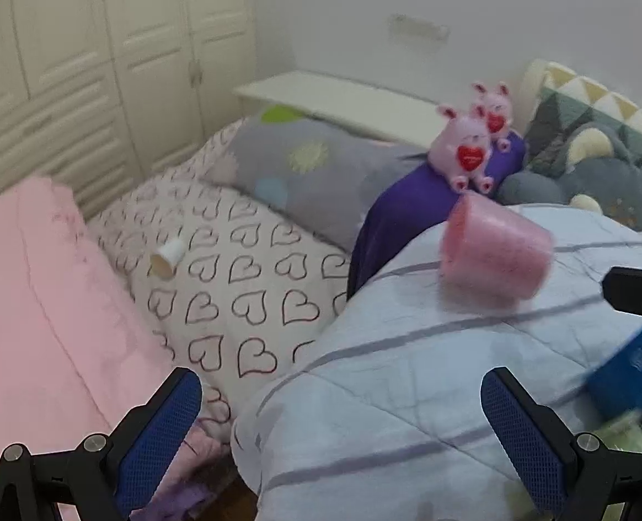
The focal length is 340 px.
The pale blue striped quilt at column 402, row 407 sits 16.4 centimeters from the camera.
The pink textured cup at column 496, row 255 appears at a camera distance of 18.6 centimeters.
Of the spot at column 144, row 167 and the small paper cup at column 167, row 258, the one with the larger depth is the spot at column 144, row 167.
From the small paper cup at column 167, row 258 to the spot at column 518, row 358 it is 77.1 centimeters.
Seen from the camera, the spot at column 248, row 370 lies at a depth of 61.5 centimeters.
